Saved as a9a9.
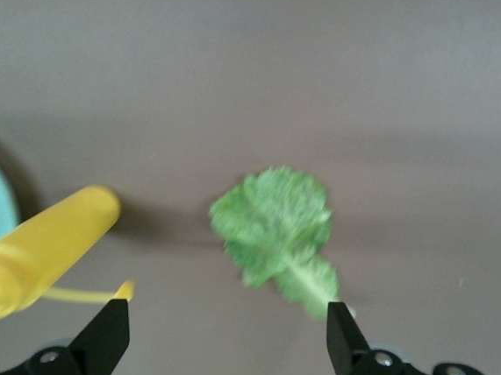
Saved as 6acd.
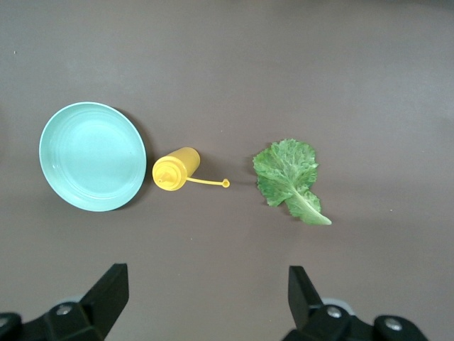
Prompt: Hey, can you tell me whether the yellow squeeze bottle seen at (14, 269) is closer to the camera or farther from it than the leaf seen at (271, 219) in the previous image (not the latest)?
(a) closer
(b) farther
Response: a

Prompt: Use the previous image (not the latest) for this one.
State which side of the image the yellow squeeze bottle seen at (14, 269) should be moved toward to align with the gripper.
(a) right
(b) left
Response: a

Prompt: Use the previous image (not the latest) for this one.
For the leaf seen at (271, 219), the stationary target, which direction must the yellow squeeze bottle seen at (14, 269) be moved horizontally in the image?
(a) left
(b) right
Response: b

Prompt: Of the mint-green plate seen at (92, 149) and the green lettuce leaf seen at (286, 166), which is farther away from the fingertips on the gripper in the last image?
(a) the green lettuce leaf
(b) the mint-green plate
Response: b

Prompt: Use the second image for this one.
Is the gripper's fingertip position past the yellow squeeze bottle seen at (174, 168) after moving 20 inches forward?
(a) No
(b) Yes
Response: b

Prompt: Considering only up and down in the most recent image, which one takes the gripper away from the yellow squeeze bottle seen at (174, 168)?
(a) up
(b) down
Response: b

